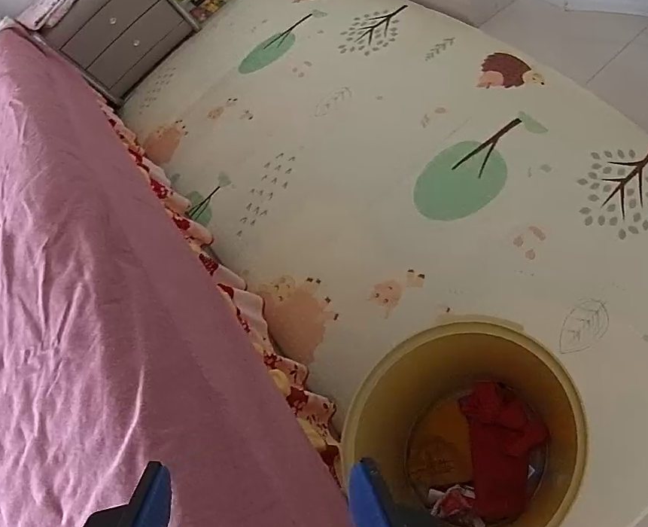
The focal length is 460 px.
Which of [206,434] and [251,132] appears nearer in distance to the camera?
[206,434]

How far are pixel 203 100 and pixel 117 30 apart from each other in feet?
1.56

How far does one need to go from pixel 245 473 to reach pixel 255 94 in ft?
3.66

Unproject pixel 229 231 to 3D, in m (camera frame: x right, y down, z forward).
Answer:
(-0.216, -0.077, 1.059)

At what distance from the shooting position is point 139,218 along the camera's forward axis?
0.64 meters

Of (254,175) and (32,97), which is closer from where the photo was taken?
(32,97)

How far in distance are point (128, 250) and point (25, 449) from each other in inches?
10.19

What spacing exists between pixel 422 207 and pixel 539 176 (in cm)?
25.0

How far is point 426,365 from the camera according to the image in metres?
0.58

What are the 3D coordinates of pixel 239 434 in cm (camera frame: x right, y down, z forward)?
(-7.6, 15.4, 39.4)

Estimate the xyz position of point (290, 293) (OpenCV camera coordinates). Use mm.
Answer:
(-67, 60, 934)

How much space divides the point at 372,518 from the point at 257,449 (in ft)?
1.08

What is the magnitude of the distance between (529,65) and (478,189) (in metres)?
0.39

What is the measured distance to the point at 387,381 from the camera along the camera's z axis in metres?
0.55

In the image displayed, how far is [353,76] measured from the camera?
1129 mm

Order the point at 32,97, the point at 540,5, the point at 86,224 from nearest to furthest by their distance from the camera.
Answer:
1. the point at 86,224
2. the point at 32,97
3. the point at 540,5

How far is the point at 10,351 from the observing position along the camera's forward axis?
0.43m

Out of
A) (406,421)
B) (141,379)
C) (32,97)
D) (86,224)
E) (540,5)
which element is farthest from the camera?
(540,5)

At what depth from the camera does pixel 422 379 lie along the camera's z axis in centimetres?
61.2

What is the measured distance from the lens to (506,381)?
0.63 metres

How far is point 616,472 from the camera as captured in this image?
581mm

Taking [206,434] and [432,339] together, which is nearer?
[206,434]

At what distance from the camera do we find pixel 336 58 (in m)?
1.19
